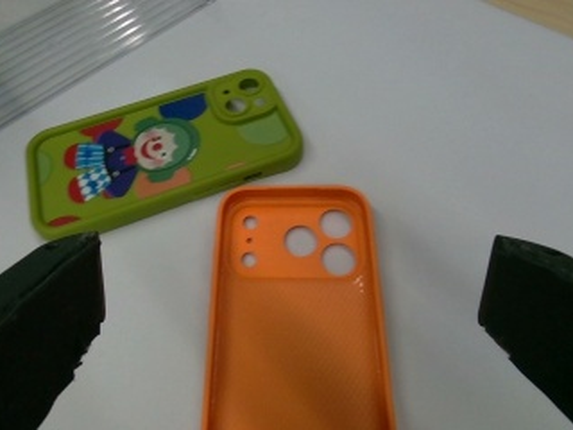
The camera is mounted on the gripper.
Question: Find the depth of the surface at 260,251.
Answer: Looks like 19 cm.

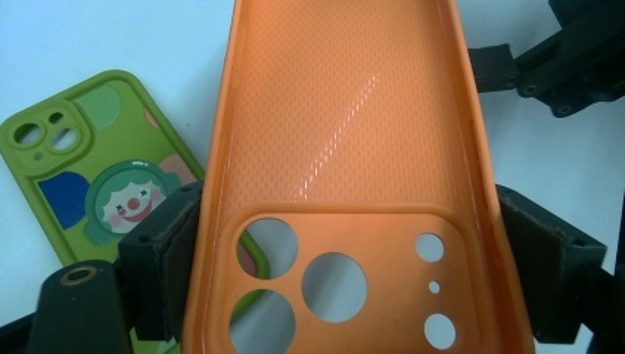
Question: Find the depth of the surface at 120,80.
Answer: Looks like 18 cm.

